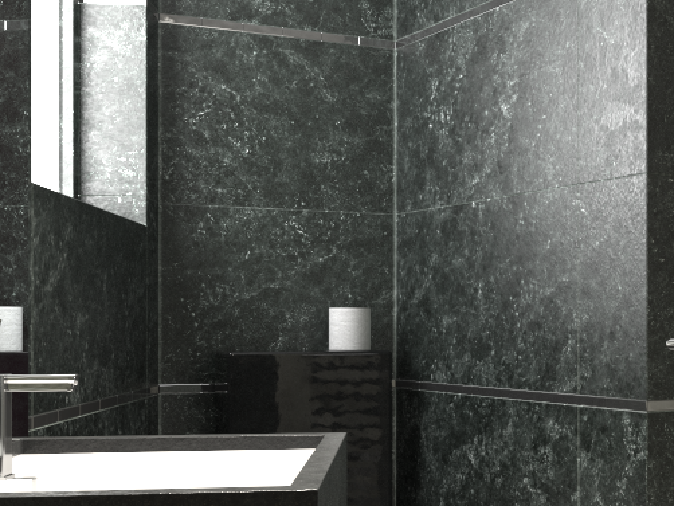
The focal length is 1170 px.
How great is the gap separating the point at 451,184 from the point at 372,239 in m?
0.43

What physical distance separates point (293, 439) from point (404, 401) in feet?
5.37

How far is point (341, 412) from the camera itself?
365 centimetres

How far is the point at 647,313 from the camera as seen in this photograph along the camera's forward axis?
2729 mm

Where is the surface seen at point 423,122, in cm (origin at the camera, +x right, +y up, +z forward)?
(28, 42, 381)

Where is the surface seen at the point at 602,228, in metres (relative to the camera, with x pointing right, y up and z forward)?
(0.66, 0.07, 2.91)

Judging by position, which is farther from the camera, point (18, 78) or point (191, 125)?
point (191, 125)

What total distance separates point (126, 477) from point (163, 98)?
1.77 m

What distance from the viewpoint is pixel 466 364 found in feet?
11.5

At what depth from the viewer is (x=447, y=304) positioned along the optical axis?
11.9 feet

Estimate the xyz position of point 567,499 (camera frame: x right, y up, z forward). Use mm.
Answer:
(589, -647, 3010)

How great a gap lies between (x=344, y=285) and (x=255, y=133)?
1.80 ft

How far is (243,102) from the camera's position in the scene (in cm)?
387

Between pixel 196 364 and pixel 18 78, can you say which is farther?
pixel 196 364

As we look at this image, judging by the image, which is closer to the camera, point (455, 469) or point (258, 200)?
point (455, 469)

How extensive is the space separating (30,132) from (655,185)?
4.46 feet

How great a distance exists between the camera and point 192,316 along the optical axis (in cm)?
379

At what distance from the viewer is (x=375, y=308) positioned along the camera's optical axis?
394 cm

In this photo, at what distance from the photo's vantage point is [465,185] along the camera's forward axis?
356 centimetres

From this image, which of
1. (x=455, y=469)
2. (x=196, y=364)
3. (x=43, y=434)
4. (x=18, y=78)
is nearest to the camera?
(x=18, y=78)

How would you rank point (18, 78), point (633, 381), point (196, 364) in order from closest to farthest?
point (18, 78)
point (633, 381)
point (196, 364)

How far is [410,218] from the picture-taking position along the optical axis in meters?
3.88

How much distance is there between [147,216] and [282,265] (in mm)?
467
